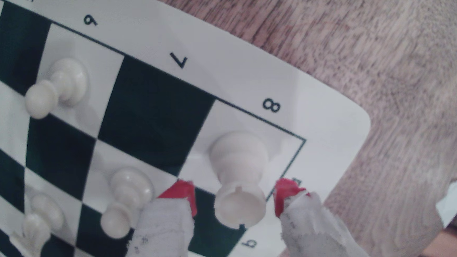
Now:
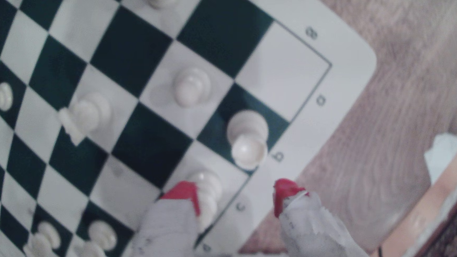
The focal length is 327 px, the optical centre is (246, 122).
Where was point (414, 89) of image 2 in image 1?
[423, 142]
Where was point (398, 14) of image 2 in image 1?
[401, 49]
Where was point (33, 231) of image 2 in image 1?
out of view
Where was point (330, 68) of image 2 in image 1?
[306, 145]
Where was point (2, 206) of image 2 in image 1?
out of view
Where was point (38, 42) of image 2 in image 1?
out of view
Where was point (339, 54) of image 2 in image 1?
[316, 125]
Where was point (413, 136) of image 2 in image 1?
[422, 191]
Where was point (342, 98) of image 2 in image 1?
[325, 176]
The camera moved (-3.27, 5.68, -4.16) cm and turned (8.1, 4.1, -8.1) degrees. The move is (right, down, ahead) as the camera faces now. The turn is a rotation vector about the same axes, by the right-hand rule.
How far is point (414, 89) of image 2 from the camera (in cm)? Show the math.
Match in image 1: (423, 142)
Lens distortion: too large to triangulate
Depth ≈ 16.8 cm
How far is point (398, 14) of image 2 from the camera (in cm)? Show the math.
Match in image 1: (401, 49)
Lens distortion: too large to triangulate
Depth ≈ 15.4 cm
